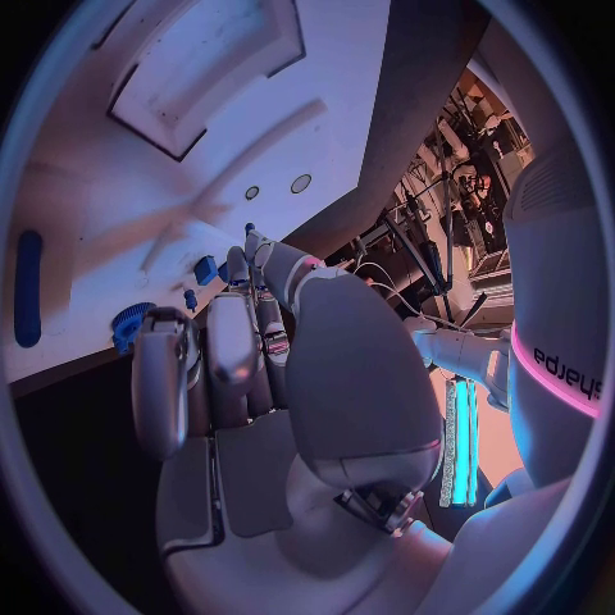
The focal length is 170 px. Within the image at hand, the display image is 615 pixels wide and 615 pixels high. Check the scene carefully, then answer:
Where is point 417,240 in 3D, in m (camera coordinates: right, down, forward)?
(0.526, -0.245, 0.669)

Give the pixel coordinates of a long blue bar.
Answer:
(28, 286)

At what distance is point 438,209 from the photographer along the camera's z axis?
2047 mm

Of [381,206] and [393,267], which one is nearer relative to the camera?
[381,206]

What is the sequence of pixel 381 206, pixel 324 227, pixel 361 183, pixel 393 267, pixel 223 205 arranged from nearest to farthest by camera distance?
pixel 223 205
pixel 361 183
pixel 324 227
pixel 381 206
pixel 393 267

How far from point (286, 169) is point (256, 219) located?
0.056 m

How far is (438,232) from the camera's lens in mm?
2096

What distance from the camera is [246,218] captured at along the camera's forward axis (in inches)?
6.01

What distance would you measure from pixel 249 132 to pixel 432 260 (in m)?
0.745

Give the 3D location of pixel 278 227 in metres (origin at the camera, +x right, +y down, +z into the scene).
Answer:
(-0.032, -0.083, 0.214)

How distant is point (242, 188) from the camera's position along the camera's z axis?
0.377 ft

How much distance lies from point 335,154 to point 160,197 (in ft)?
0.499

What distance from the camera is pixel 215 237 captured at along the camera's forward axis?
0.147m

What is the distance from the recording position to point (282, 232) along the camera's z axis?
0.237 m

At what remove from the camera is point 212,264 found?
16.2 centimetres

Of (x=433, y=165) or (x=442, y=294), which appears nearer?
(x=442, y=294)

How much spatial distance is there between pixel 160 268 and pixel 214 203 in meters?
0.071

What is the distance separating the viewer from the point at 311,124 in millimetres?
96
